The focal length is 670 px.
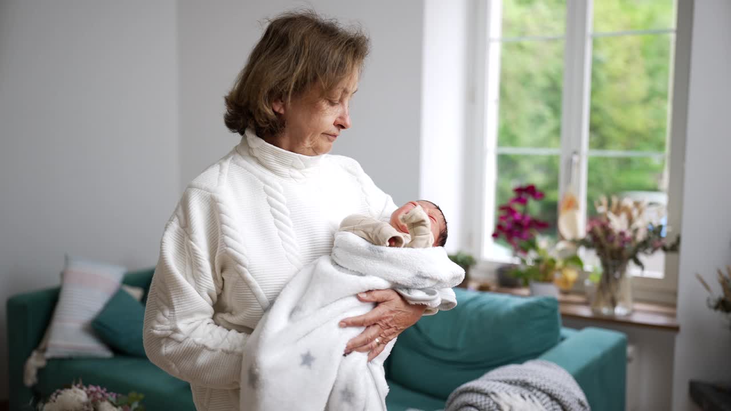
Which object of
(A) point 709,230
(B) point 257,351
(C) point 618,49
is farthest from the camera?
(C) point 618,49

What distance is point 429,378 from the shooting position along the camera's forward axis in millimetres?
2715

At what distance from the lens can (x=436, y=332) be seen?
8.89 feet

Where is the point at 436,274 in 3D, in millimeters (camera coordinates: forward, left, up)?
(1284, -137, -134)

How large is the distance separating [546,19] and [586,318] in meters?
1.56

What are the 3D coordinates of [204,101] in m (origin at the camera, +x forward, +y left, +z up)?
(3.99, 0.96, 0.62)

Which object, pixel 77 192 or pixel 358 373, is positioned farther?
pixel 77 192

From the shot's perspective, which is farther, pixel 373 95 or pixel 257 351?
pixel 373 95

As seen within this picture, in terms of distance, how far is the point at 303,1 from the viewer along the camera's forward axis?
3521 mm

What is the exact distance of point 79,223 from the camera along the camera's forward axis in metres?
3.62

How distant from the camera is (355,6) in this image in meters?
3.46

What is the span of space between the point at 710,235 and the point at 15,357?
125 inches

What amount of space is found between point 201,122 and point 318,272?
9.77 feet

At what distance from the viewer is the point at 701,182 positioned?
283 cm

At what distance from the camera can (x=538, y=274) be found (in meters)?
3.28

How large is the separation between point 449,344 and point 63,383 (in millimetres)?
1780

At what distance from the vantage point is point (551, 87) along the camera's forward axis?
356 centimetres

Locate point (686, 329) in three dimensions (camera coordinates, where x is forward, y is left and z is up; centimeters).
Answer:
(289, -139, -54)

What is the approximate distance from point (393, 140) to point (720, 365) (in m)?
1.81

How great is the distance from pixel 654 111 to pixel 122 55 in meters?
2.89

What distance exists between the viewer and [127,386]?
112 inches

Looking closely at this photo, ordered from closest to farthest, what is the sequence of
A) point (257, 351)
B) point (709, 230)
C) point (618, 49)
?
point (257, 351) → point (709, 230) → point (618, 49)

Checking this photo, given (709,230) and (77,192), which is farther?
(77,192)
